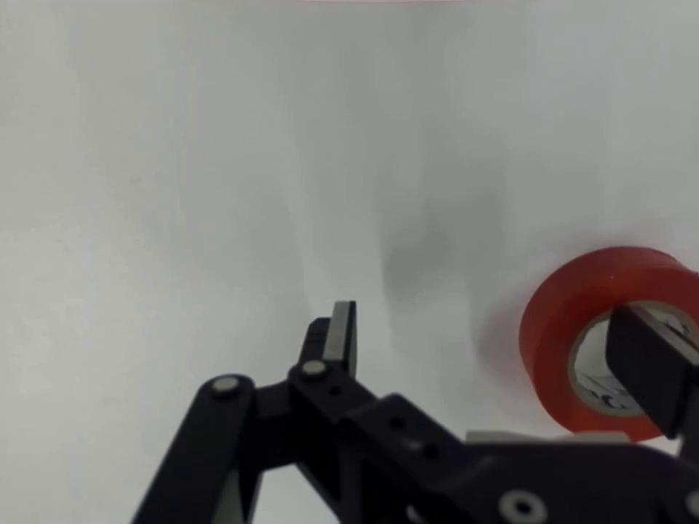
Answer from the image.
Judge whether the spot at [641, 176] lies more than 82 mm away from the camera. Return a boolean.
true
Find the distance between the spot at [303, 228] and the spot at [520, 474]. I need it in mm.
110 mm
what depth is the spot at [303, 228] at
I need it in mm.
167 mm
Estimate the depth separation of the spot at [70, 409] relative to the spot at [520, 474]. I need it in mm.
126 mm
